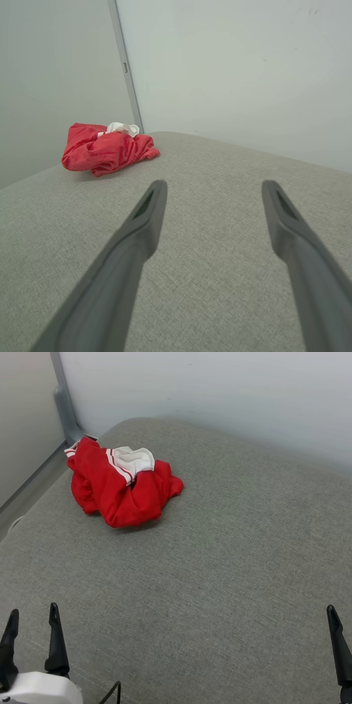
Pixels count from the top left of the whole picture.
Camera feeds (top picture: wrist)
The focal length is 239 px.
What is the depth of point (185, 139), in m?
0.578
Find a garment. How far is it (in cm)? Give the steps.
Pixel: (105, 149)
Edges: (65, 150), (154, 148)
Size in the image = sqrt((154 - 65)**2 + (150 - 148)**2) = 89 px
Actual size ~ 15.6 cm
Depth = focal length * actual size / size in the image = 239 * 15.6 / 89 = 41.9 cm
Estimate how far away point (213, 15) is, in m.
0.618
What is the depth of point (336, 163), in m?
0.551
